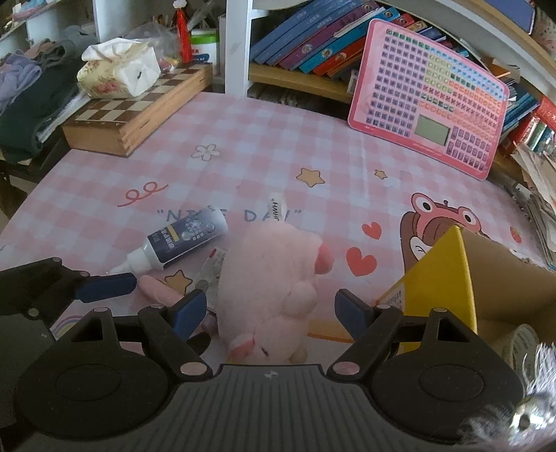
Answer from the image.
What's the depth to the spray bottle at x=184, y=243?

Roughly 0.210 m

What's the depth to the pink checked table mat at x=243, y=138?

Roughly 0.351 m

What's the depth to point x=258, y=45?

Roughly 0.423 m

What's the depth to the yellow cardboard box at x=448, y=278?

Roughly 0.125 m

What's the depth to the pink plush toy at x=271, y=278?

Roughly 0.156 m

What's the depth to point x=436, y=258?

Roughly 0.143 m

